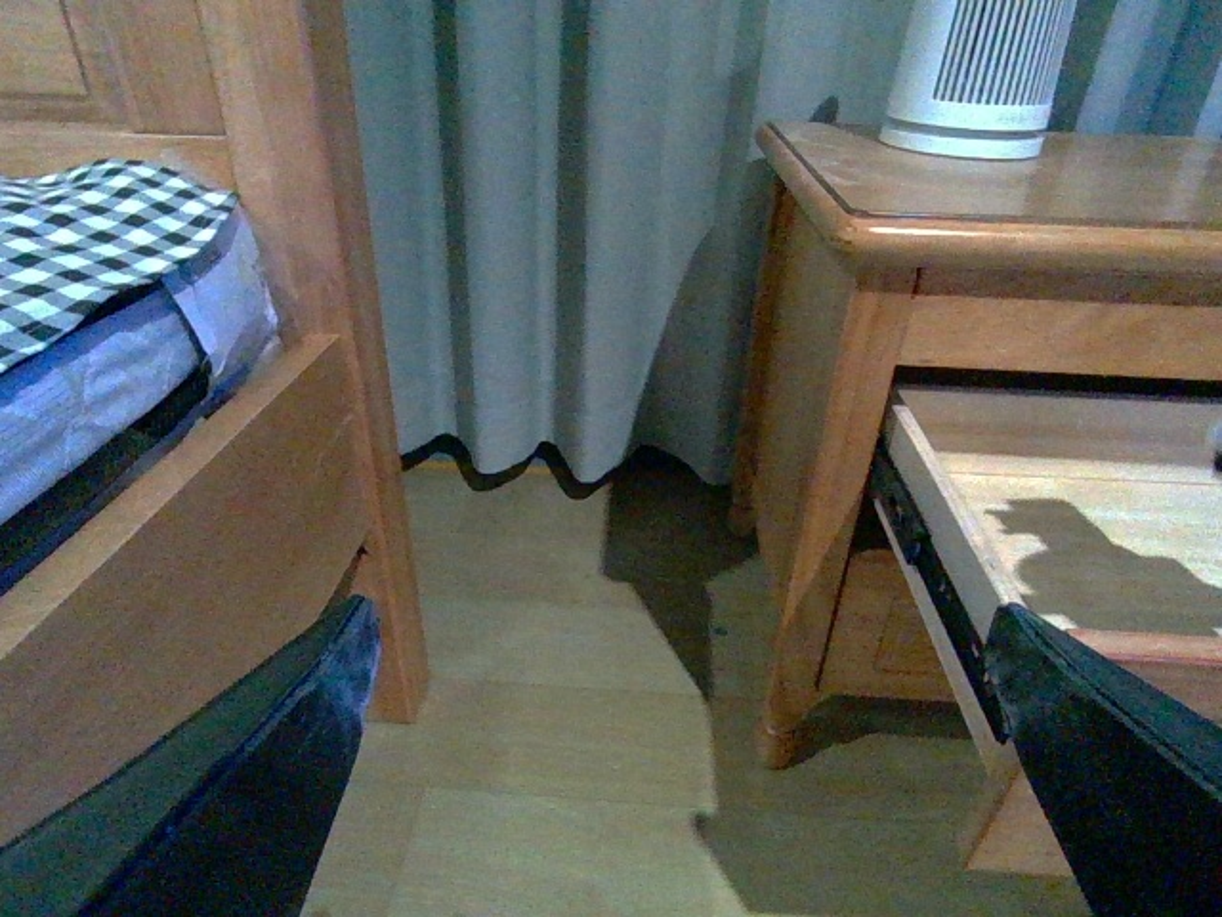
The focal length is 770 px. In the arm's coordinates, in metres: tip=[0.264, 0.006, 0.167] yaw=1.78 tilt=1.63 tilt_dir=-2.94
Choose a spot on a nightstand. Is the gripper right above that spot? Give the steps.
Nightstand: pixel (842, 384)
Going straight down, the gripper lands: below the image
Gap right in the image ≈ 0.142 m
Gap up in the image ≈ 0.364 m
Image right, in the arm's axes = (cos(yaw), sin(yaw)) = (cos(1.78), sin(1.78)) = (-0.208, 0.978)
Image up, in the arm's axes = (-sin(yaw), cos(yaw)) = (-0.978, -0.208)
Move = gap right × image right + gap up × image up = 0.142 × (-0.208, 0.978) + 0.364 × (-0.978, -0.208) = (-0.386, 0.063) m
New position = tip + move = (0.264, 0.006) + (-0.386, 0.063) = (-0.122, 0.069) m
Length of the move = √((-0.386)² + 0.063²) = 0.391 m
Lined up (within 0.02 m)? 0.391 ≥ 0.02, so no
